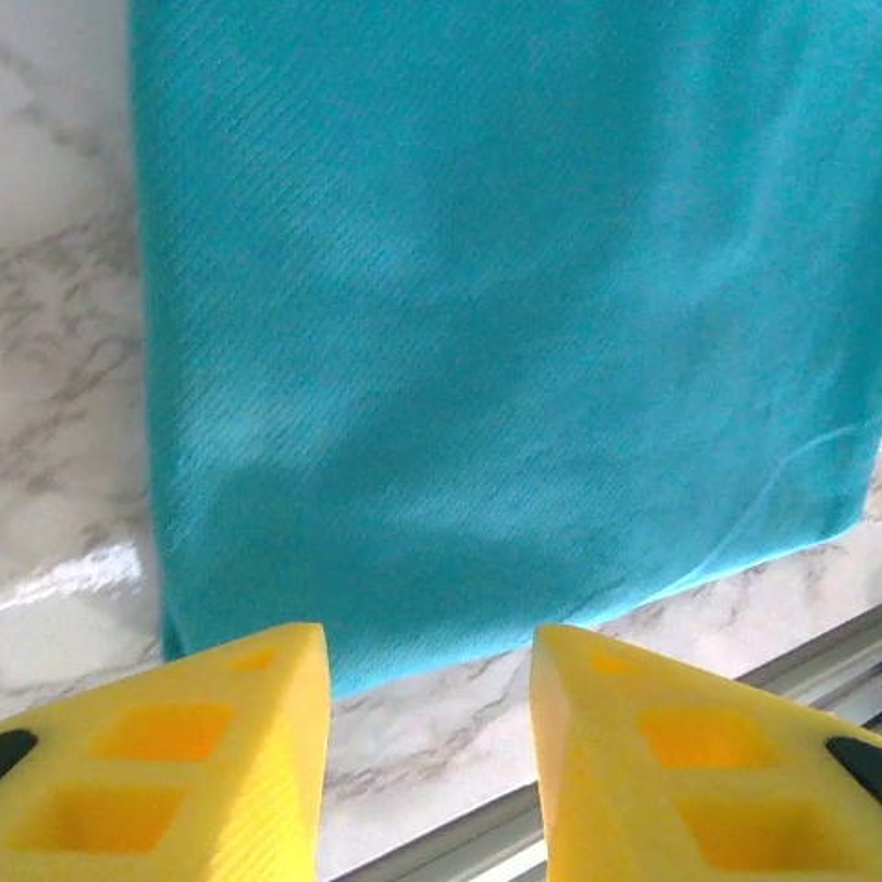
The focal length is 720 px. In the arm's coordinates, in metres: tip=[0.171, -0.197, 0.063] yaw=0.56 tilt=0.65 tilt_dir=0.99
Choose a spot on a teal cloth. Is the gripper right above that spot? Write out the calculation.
Teal cloth: at (530, 294)
Spot straight below the gripper: (300, 553)
Gap right in the picture ≈ 0.052 m
Gap up in the picture ≈ 0.044 m
Picture right, in the arm's axes = (cos(yaw), sin(yaw)) = (cos(0.56), sin(0.56)) = (0.847, 0.531)
Picture up, in the arm's axes = (-sin(yaw), cos(yaw)) = (-0.531, 0.847)
Move = gap right · picture right + gap up · picture up = 0.052 · (0.847, 0.531) + 0.044 · (-0.531, 0.847) = (0.021, 0.065) m
Target = tip + move = (0.171, -0.197) + (0.021, 0.065) = (0.192, -0.132) m
Distance to move = √(0.021² + 0.065²) = 0.068 m
Lined up (within 0.02 m)? 0.068 ≥ 0.02, so no
